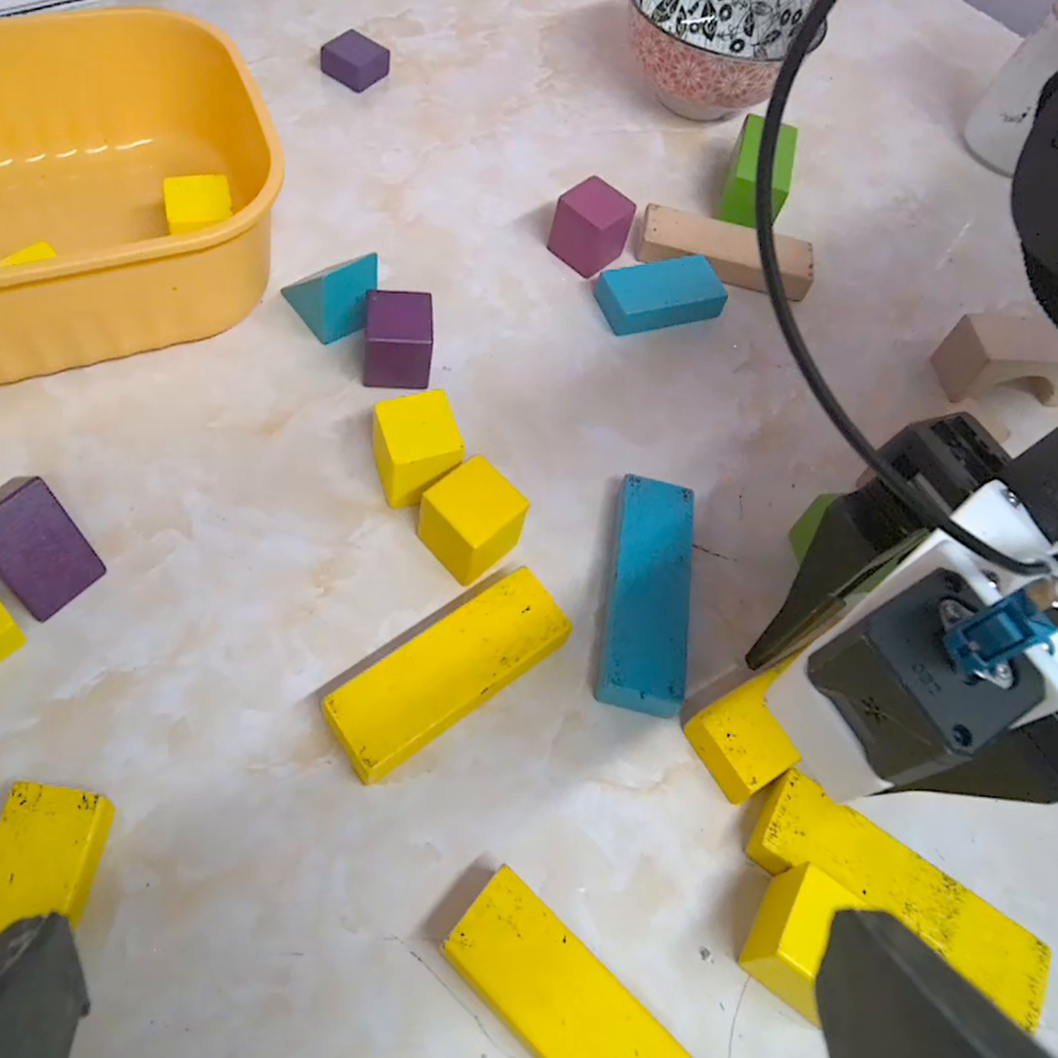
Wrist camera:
Starting your eye at the short yellow block @ (36, 875) in the image and moving it to the yellow building block @ (478, 649), does your gaze move right or left?
[A] right [B] left
A
In standard image pixel coordinates, would the check x(the short yellow block @ (36, 875)) < x(the yellow building block @ (478, 649)) pass?
[A] no [B] yes
B
If the photo were read like a map with north at the top, which of the short yellow block @ (36, 875) or the yellow building block @ (478, 649) would be further south?
[A] the yellow building block [B] the short yellow block
B
